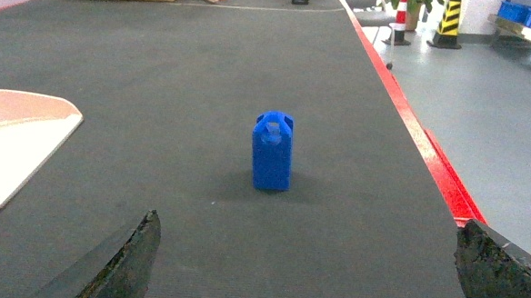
how far the red edge strip @ (456,195) from gripper fingers
1) 14.0 cm
2) 42.0 cm
3) 24.2 cm
4) 8.0 cm
Answer: 2
